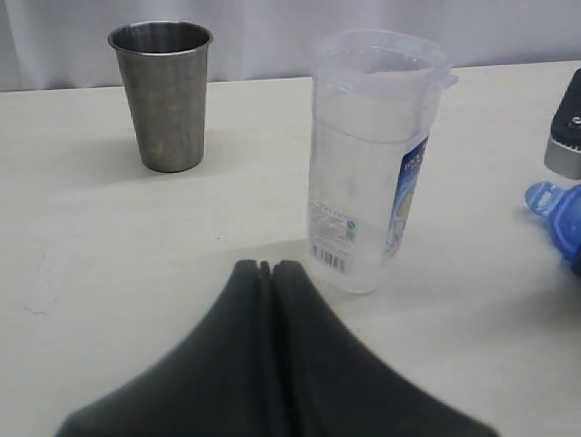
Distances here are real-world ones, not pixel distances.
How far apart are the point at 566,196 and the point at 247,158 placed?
0.291m

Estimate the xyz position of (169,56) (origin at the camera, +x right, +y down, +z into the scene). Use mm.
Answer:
(-101, -134, 418)

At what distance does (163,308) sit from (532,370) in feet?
0.802

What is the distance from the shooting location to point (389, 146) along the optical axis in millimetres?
297

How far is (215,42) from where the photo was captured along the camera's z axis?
64.6 cm

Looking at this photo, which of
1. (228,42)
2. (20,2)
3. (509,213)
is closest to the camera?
(509,213)

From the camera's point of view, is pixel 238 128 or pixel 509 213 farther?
pixel 238 128

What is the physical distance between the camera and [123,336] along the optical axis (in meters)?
0.344

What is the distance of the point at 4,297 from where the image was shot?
0.365 metres

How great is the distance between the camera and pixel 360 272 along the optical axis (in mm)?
368

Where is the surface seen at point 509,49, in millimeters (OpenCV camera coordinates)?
(326, -252, 770)

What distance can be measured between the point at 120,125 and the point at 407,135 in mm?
388

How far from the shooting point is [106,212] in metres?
0.449

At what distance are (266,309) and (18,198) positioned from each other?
1.424 ft

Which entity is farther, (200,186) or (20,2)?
(20,2)

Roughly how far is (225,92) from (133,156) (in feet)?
0.608

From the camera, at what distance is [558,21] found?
0.759 metres

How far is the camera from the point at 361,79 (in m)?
0.272

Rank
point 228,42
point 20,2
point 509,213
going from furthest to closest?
point 228,42, point 20,2, point 509,213

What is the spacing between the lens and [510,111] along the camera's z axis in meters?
0.648

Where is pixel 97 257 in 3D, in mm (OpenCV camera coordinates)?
(-150, 30, 402)

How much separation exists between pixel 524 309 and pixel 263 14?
1.503ft

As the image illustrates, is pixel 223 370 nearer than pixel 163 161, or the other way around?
pixel 223 370
